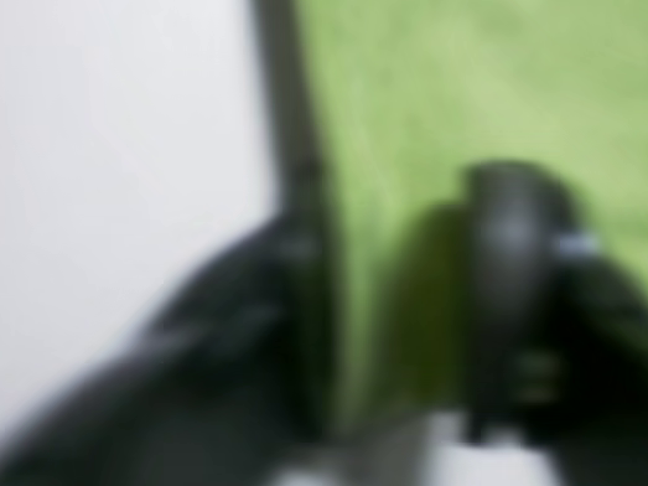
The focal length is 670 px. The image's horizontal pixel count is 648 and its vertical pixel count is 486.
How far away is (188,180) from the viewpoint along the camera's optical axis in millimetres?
113

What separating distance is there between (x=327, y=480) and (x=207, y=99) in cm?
7.2

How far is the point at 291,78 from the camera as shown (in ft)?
0.372

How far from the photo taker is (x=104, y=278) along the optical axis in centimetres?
11.2

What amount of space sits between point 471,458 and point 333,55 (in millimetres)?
82

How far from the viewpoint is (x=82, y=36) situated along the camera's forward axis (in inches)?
4.18

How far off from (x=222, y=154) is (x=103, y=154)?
0.018 m

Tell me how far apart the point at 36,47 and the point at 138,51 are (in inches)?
0.54

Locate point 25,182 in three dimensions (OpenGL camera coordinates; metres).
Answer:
(-0.044, 0.009, -0.108)

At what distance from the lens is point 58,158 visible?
108 mm

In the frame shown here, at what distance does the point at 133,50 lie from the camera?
0.108 meters

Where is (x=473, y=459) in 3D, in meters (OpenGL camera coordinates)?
(0.031, -0.044, -0.132)

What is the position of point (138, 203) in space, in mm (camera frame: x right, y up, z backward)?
(-29, 6, -111)

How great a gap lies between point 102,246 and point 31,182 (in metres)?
0.014

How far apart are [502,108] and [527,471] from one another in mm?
75

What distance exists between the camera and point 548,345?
88 mm

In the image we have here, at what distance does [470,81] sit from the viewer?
0.122 meters

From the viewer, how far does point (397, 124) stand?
0.117 metres
